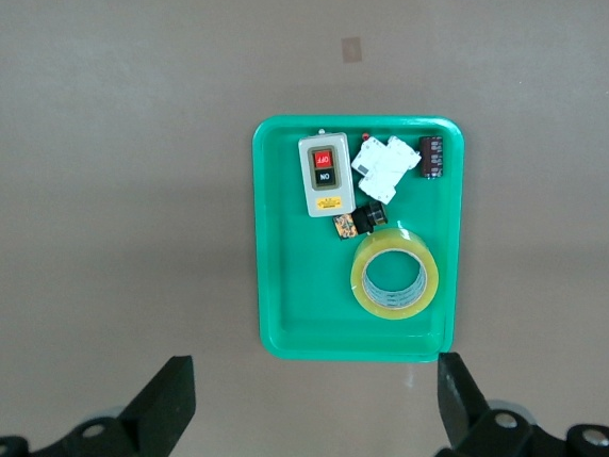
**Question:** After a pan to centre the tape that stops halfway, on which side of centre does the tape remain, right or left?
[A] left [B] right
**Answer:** [B] right

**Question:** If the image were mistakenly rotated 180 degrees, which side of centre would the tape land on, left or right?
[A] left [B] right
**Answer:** [A] left

